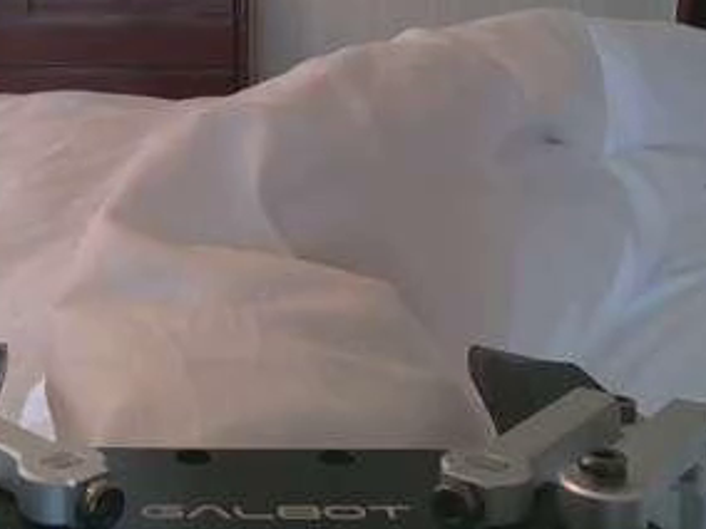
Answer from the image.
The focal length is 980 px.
### Depth reading at the spot at <587, 212>?
23.5 in

### How far does the spot at <622, 257> lie from the point of view of this shot?
23.9 in

### What's farther from the viewpoint: the spot at <438, 93> or the spot at <252, 13>?
The spot at <252, 13>

### how far apart the spot at <647, 162> and the spot at <252, 13>
119.0 in

